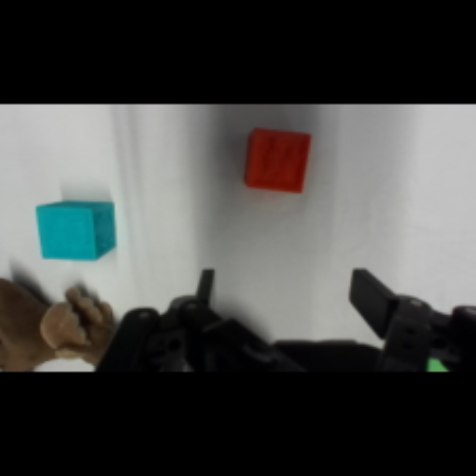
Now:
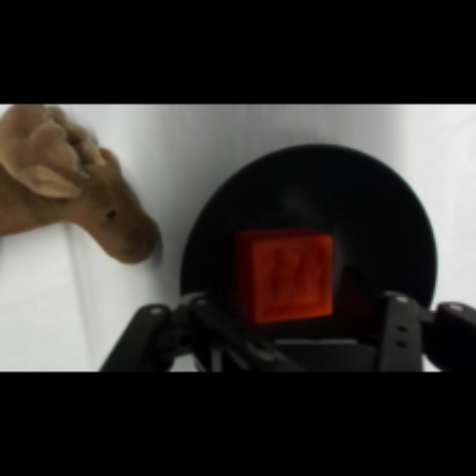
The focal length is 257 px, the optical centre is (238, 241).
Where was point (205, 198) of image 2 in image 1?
hidden
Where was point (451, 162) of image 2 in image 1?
[330, 317]
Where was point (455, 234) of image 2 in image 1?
hidden
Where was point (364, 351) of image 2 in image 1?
on the gripper
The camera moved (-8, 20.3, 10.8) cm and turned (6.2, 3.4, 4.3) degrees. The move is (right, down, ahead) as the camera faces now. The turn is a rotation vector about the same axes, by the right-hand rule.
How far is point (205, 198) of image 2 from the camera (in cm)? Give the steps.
In image 1: hidden, so can't triangulate
Depth ≈ 21.8 cm
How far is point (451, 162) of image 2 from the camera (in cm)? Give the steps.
In image 1: (330, 317)
Lens distortion: small
Corrected for the turn = (330, 317) rotated by (-6.2, -3.4, -4.3) degrees = (323, 340)
Shift in y = 340 - 162 = 178 px
Pixels from centre = 340 - 241 = 99 px
Depth = (focal length * move down - pixels from centre * move ahead) / shift = (257 * 20.3 - 99 * 10.8) / 178 = (5217.1 - 1069.2) / 178 = 4147.9 / 178 = 23.3 cm
